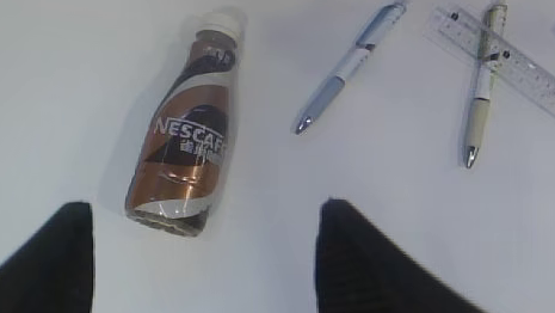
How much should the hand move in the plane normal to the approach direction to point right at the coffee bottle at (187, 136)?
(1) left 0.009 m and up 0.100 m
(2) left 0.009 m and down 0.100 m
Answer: (2) left 0.009 m and down 0.100 m
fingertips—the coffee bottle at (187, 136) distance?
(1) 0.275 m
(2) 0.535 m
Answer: (1) 0.275 m
